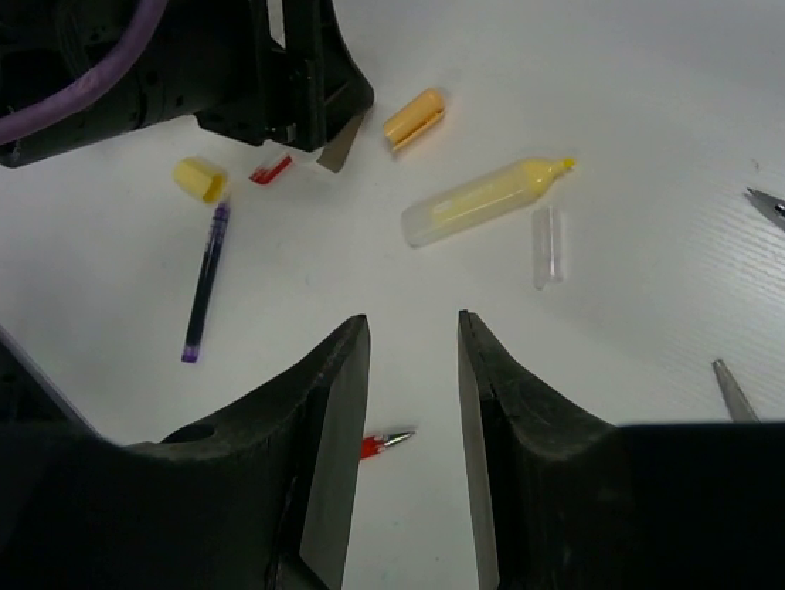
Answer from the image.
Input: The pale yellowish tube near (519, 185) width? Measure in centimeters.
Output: roughly 2.4 cm
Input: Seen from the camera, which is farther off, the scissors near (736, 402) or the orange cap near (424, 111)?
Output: the orange cap
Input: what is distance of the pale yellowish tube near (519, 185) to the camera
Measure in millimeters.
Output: Depth: 308 mm.
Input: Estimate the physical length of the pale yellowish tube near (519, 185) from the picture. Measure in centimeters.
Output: Best guess, 10.5 cm.
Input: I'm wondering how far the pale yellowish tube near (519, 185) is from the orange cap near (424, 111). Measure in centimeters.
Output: The distance is about 7.6 cm.
